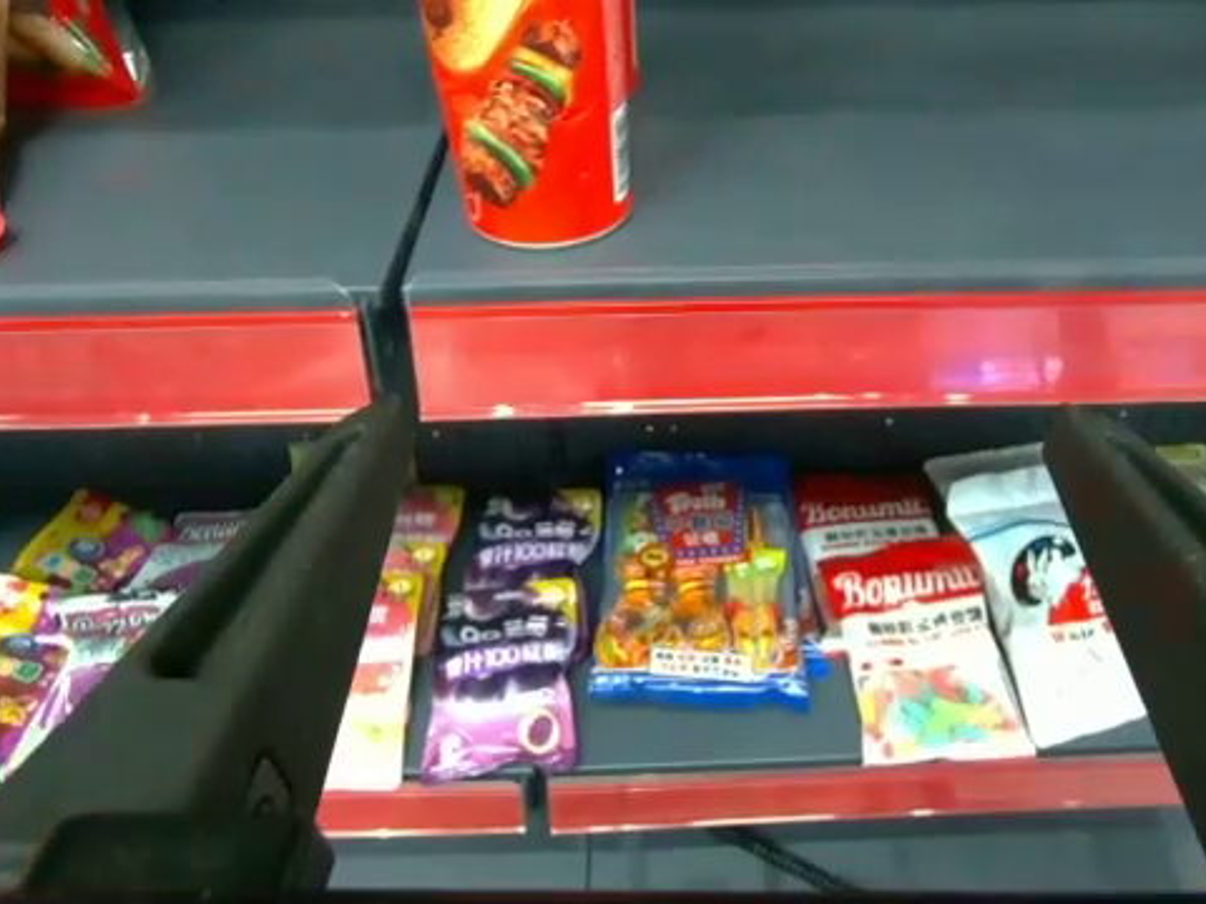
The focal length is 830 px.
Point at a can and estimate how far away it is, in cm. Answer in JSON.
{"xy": [531, 66], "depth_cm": 25.9}
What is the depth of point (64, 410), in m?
0.293
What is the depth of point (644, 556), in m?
0.661
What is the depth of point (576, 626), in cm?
64.3
